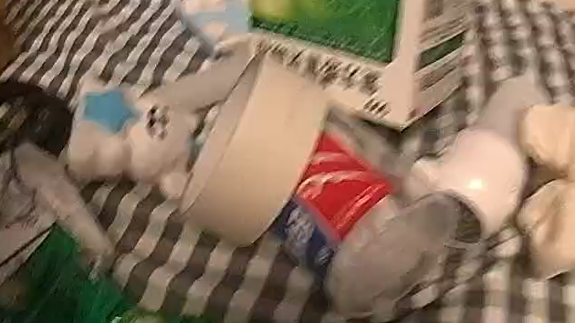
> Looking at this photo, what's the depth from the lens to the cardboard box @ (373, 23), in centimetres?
23.0
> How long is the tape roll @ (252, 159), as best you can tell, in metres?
0.073
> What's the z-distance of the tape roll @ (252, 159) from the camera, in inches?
8.3
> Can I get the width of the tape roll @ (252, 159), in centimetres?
3.9
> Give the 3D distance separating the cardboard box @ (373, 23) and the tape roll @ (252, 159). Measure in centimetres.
8.6
